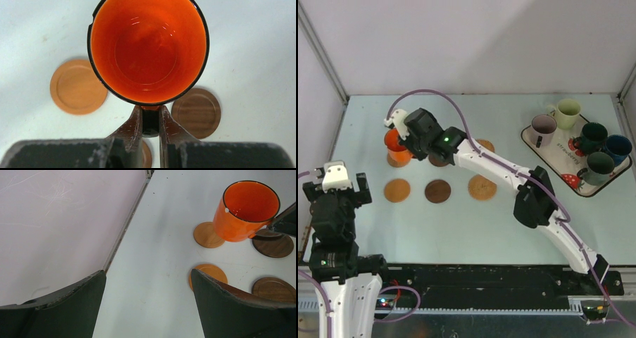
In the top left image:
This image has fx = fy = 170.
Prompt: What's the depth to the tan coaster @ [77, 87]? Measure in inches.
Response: 11.0in from the camera.

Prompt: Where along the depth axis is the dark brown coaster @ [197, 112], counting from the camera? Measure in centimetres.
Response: 29.7cm from the camera.

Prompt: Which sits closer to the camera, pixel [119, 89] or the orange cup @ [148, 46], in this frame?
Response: Pixel [119, 89] is nearer.

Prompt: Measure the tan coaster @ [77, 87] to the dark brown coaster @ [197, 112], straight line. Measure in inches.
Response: approx 8.1in

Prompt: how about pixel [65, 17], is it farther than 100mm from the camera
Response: Yep.

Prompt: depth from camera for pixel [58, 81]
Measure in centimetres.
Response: 27.7cm.

